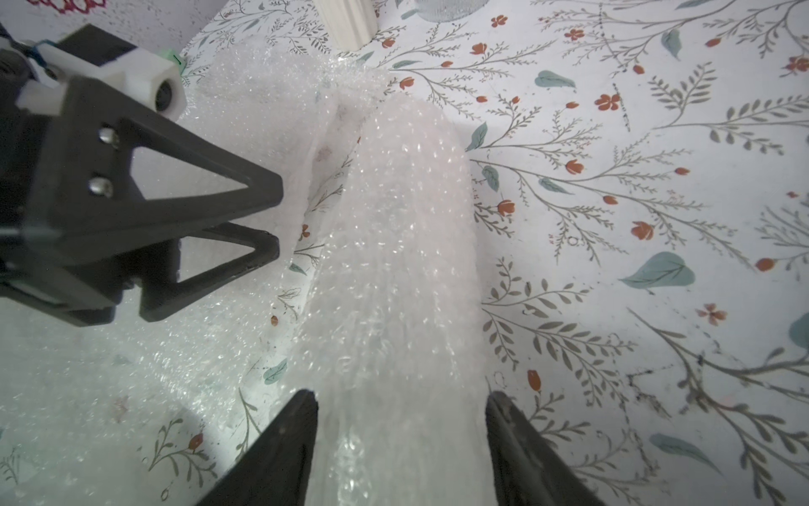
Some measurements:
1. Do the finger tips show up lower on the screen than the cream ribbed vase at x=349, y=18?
Yes.
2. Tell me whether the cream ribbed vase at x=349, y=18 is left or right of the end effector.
It's left for the cream ribbed vase at x=349, y=18.
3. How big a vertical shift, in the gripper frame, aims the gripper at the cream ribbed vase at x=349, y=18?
Nudge it 6.2 in up.
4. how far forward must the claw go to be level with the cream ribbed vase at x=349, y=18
I'd say 12.2 in.
